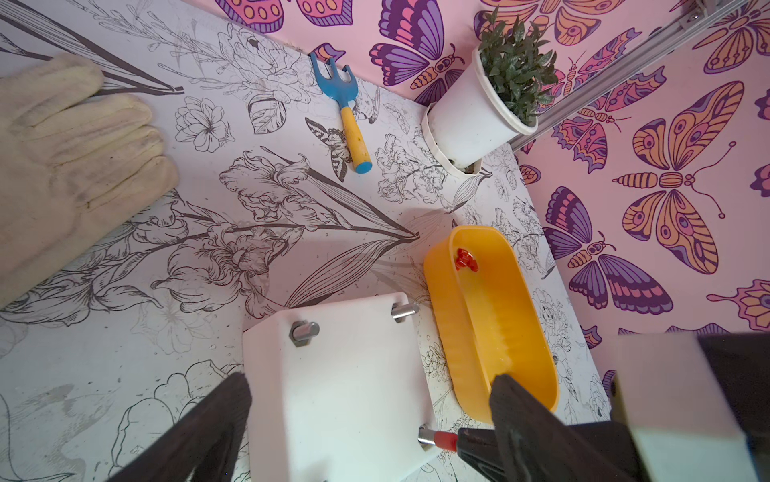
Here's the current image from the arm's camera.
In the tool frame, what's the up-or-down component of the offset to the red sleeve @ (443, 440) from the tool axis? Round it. Go 10 centimeters down.
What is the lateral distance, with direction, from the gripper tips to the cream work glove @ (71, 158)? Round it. My estimate is 24 centimeters left.
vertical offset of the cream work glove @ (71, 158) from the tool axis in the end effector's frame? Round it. The gripper should go 4 centimeters up.
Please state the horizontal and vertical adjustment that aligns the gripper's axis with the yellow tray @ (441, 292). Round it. It's 9 centimeters right and 14 centimeters down in the gripper's frame.
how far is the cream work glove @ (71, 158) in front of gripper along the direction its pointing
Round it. 15 centimeters forward.
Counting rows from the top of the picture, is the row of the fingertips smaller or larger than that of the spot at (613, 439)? The row number is smaller for the fingertips.
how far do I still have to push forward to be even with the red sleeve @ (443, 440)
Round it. Around 4 centimeters to go.
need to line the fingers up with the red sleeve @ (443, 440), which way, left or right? The answer is right.
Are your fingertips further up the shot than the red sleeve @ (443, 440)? Yes.
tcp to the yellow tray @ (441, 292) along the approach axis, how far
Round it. Approximately 23 centimeters.
